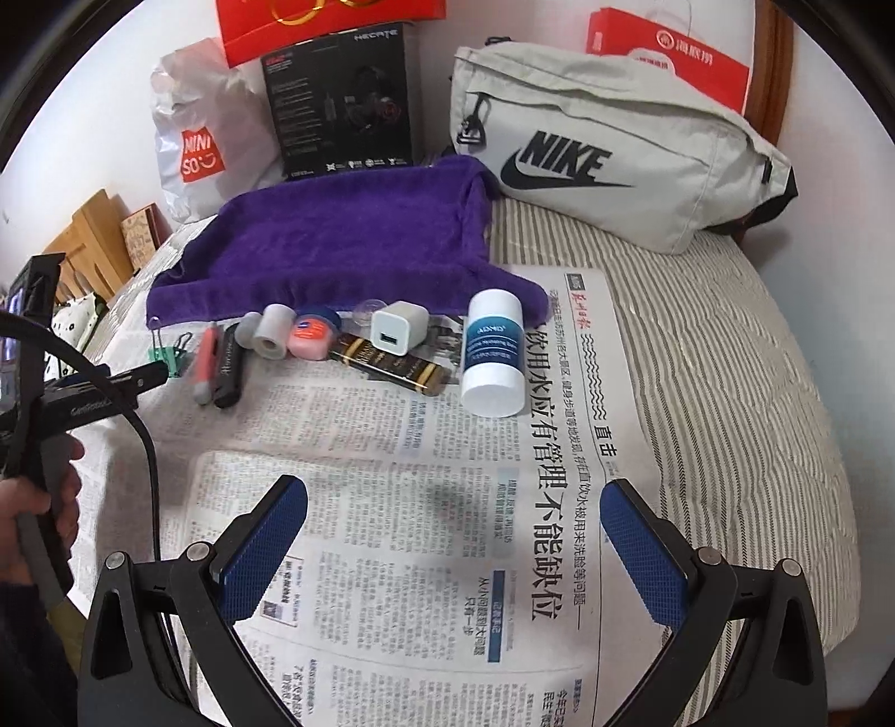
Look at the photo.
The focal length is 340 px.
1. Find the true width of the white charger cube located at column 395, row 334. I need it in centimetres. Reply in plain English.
The white charger cube located at column 395, row 334 is roughly 3.7 cm across.
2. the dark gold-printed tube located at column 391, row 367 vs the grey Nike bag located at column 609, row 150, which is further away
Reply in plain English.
Comparing the dark gold-printed tube located at column 391, row 367 with the grey Nike bag located at column 609, row 150, the object at greater depth is the grey Nike bag.
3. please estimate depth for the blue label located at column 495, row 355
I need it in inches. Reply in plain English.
The depth of the blue label located at column 495, row 355 is 7.3 in.
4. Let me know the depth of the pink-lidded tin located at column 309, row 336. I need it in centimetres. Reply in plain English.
From where the picture was taken, the pink-lidded tin located at column 309, row 336 is about 22.0 cm away.
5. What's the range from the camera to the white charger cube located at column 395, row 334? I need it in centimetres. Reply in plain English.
The range from the camera to the white charger cube located at column 395, row 334 is 21.2 cm.
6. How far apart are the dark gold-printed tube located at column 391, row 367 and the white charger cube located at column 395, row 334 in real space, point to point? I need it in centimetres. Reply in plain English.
From the dark gold-printed tube located at column 391, row 367 to the white charger cube located at column 395, row 334 it is 2.1 cm.
